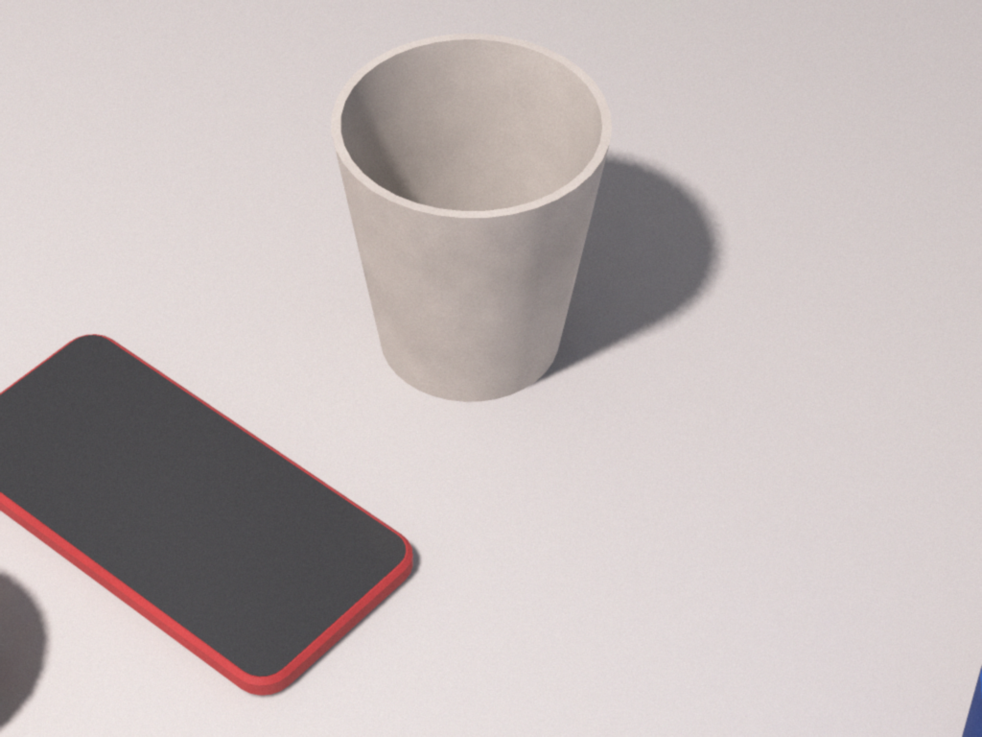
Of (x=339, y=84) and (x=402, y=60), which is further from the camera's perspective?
(x=339, y=84)

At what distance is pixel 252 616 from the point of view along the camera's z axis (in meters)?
0.71

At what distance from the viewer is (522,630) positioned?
71.3 centimetres

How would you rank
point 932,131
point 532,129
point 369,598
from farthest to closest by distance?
point 932,131 → point 532,129 → point 369,598

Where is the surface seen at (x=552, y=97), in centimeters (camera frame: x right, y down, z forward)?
(2.0, -8.8, 75.9)

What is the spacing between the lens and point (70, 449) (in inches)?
29.54

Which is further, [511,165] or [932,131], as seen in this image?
[932,131]

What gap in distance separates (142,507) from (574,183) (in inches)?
6.65

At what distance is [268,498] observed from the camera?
2.419ft

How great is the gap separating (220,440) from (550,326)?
0.11 metres

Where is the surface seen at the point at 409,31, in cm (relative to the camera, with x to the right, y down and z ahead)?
(-3.2, -13.1, 91.1)

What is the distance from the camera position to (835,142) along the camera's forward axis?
86.9 cm

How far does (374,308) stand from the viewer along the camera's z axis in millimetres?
770

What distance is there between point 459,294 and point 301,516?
8.5 cm

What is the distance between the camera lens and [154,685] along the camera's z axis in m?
0.70

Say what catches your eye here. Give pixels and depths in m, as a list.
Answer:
- cup [470, 153]: 0.784 m

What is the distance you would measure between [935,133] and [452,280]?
0.24 m

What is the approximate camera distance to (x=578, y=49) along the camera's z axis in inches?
35.62
